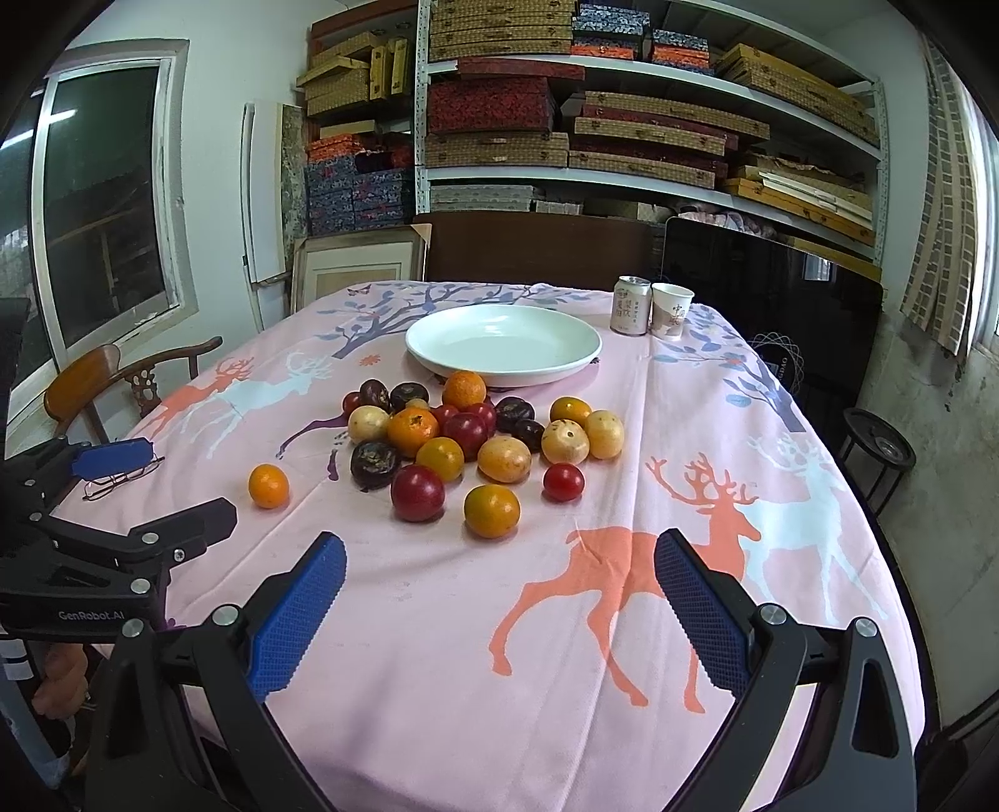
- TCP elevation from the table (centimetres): 10.5
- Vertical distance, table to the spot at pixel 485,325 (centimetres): 1.8
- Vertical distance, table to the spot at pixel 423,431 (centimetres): 2.6
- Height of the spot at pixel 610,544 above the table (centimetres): 0.0
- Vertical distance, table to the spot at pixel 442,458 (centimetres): 2.4
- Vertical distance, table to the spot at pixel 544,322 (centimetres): 2.5
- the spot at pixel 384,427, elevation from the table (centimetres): 2.2
